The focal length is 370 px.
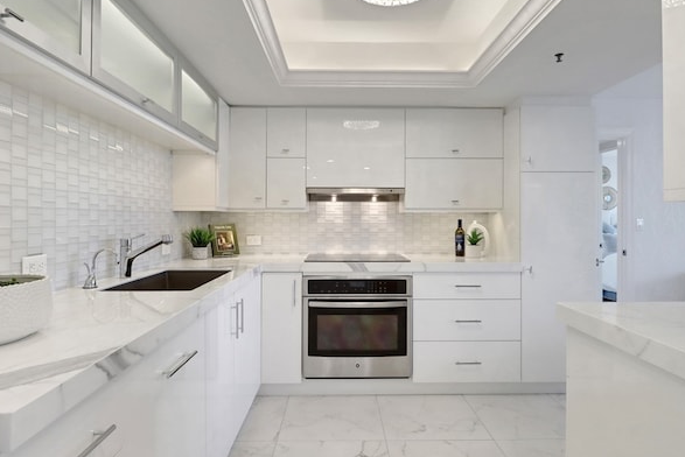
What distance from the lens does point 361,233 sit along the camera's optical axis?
3.23 metres

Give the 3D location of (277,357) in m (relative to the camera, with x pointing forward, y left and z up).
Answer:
(2.58, 0.45, -0.90)

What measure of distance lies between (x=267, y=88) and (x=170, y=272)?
1349 millimetres

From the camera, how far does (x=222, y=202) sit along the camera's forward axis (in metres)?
2.76

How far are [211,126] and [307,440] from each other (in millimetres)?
2071

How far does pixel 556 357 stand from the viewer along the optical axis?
2.62 m

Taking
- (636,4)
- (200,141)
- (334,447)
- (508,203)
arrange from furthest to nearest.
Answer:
(508,203) → (200,141) → (334,447) → (636,4)

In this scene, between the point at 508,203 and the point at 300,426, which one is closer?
the point at 300,426

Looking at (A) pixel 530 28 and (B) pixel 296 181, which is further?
(B) pixel 296 181

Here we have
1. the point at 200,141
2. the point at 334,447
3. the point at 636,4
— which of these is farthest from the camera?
the point at 200,141

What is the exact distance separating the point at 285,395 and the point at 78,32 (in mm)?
2326

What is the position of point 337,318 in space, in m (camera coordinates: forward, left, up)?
(2.58, 0.03, -0.63)

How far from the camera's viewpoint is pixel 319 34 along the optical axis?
2.55 metres

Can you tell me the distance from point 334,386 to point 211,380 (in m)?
1.29

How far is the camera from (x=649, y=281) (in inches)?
132

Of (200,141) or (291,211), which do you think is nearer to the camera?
(200,141)

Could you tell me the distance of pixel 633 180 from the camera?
132 inches

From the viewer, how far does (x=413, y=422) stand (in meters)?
2.24

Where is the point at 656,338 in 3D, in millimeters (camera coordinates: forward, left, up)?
(855, -729, -256)

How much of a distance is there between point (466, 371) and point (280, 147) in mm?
2141

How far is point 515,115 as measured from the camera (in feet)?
8.92

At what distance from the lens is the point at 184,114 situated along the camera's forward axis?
6.96ft

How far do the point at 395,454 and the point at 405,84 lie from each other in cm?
222
